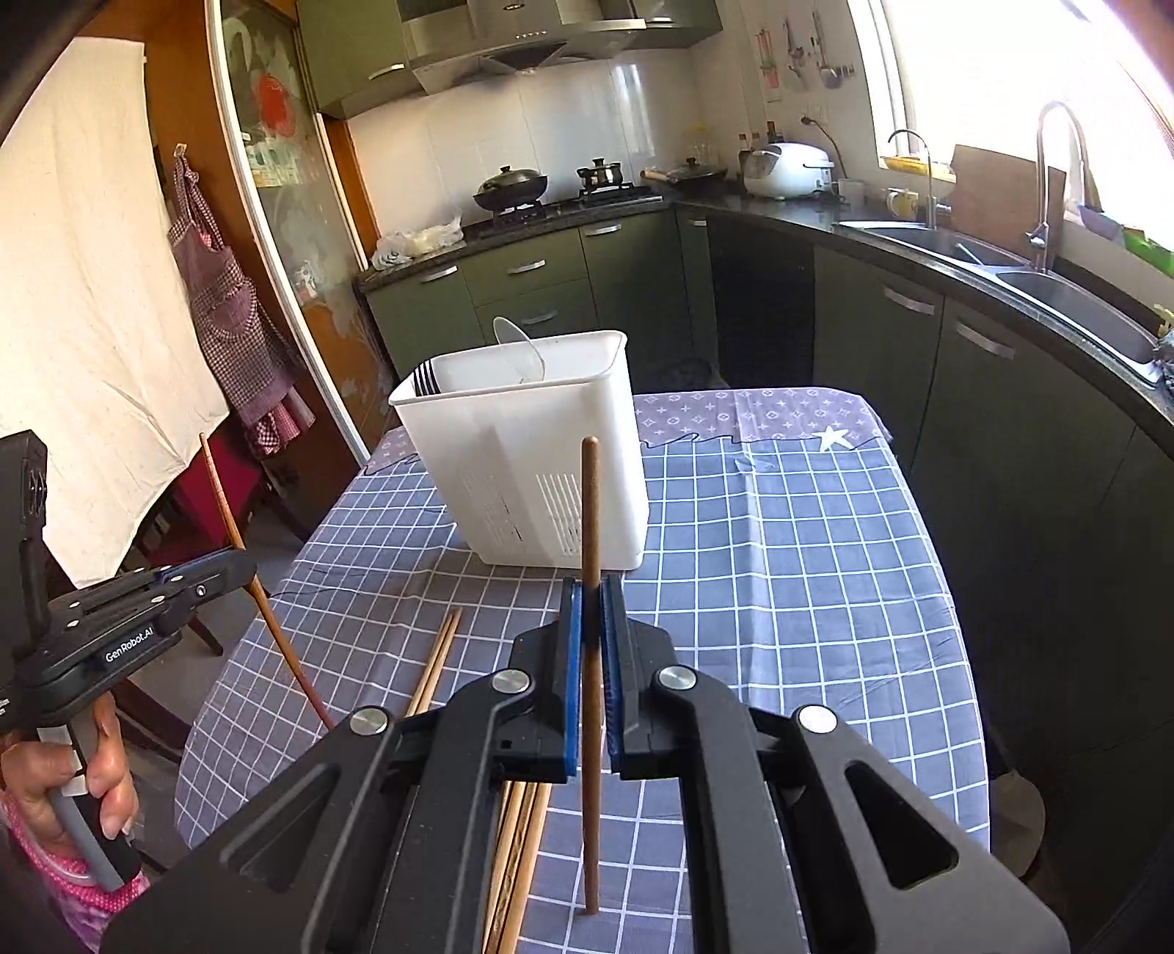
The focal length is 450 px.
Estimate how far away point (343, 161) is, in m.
1.411
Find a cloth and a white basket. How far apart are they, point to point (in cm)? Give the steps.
Cloth: at (250, 359), depth ≈ 99.6 cm
White basket: at (499, 442), depth ≈ 25.8 cm
Offset across the image ≈ 95.9 cm
Depth offset = 99.6 - 25.8 = 73.8 cm
Total distance = √(offset across the image² + depth offset²) = √(95.9² + 73.8²) = 121.0 cm
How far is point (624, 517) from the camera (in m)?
0.284
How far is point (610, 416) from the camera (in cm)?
23.5
